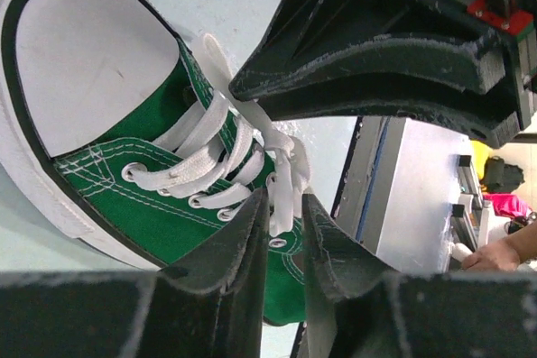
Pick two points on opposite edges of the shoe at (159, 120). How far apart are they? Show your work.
Physical span ≈ 12.0 cm
Endpoints: (81, 239), (213, 39)
Apparent span = sqrt((213 - 81)^2 + (239 - 39)^2) = 240 px
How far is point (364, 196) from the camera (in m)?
0.436
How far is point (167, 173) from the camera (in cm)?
15.1
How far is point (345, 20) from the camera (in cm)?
16.2
